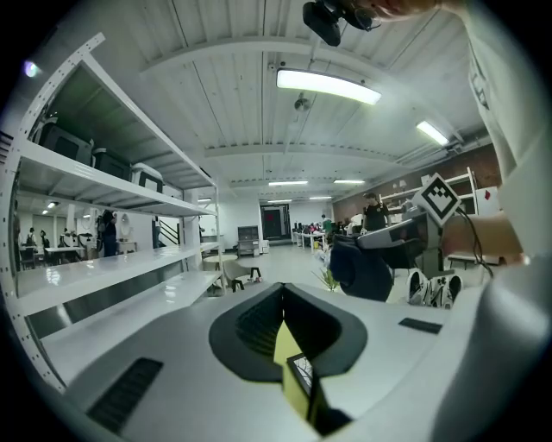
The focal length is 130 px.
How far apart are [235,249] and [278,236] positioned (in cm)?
188.7

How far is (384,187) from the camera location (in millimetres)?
4005

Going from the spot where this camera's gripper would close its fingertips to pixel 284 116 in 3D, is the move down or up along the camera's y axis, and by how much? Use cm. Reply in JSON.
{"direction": "up", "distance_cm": 169.9}

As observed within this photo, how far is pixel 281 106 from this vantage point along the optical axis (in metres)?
1.535

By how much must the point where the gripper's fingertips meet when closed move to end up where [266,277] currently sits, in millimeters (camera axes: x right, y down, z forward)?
(-274, 1310, 2816)

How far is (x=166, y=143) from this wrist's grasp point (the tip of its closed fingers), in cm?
116.6

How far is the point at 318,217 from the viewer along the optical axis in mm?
5436

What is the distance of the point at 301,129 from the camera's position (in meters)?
2.069

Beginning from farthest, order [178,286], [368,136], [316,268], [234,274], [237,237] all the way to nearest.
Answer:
[237,237], [316,268], [368,136], [234,274], [178,286]

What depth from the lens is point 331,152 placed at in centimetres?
260.0

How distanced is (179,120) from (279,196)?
403.3 cm

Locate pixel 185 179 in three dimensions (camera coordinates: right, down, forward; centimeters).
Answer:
(-113.6, -51.1, 138.2)

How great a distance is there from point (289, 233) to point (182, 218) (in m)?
4.364

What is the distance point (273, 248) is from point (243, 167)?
3542mm

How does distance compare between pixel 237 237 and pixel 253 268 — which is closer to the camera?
pixel 253 268

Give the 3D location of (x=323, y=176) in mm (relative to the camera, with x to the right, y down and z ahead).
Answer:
(1659, -1558, 4353)

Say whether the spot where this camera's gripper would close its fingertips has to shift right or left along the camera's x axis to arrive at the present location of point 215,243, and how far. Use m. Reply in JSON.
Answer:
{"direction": "left", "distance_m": 0.845}

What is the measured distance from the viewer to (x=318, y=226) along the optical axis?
16.736 feet

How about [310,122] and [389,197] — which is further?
[389,197]

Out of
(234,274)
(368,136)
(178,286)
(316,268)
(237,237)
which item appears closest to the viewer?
(178,286)

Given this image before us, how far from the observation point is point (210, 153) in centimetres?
233.3

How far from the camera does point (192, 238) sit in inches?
69.40

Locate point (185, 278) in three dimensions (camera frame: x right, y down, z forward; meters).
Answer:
(-1.161, 0.734, 1.354)

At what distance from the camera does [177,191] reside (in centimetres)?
164.7

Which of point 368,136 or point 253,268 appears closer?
point 253,268

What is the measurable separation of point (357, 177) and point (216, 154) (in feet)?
15.188

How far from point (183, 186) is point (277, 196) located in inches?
146.99
